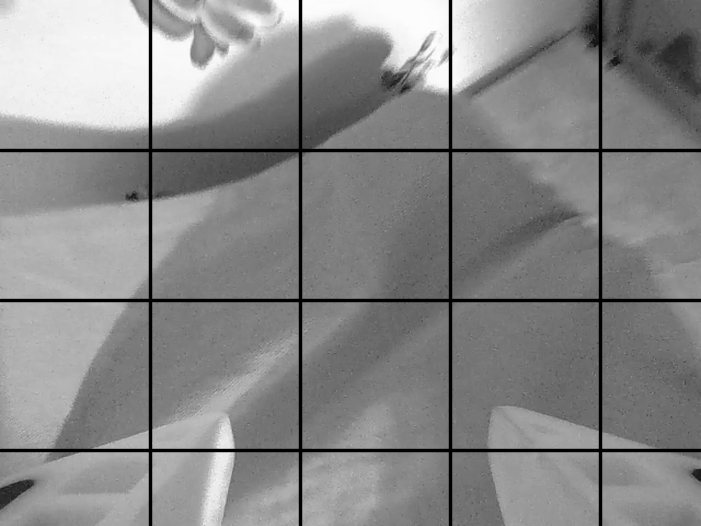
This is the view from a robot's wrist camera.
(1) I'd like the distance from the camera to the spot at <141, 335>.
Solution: 23.7 cm.
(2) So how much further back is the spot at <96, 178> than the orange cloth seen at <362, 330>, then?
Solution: Something like 13.8 cm.
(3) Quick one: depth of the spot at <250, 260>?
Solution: Approximately 24.0 cm.
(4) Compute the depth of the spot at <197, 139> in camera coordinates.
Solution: It's 35.4 cm away.
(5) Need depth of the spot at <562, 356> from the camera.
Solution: 17.0 cm or so.
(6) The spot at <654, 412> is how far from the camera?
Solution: About 14.3 cm from the camera.
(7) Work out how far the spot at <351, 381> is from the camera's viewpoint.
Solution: Depth: 20.2 cm.
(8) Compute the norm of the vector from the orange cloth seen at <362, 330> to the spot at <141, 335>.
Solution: ~12.5 cm
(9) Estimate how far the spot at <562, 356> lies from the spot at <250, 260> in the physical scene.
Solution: Best guess: 16.3 cm.
